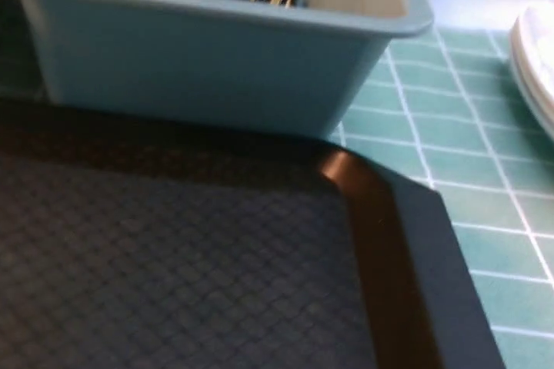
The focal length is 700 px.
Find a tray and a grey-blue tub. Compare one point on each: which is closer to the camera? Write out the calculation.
Tray: at (406, 250), depth ≈ 31.1 cm
Grey-blue tub: at (207, 66), depth ≈ 36.8 cm
Comparison: 31.1 < 36.8
Closer to the camera: tray
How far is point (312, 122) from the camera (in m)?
0.400
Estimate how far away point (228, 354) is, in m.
0.291
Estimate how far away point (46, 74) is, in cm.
39.0
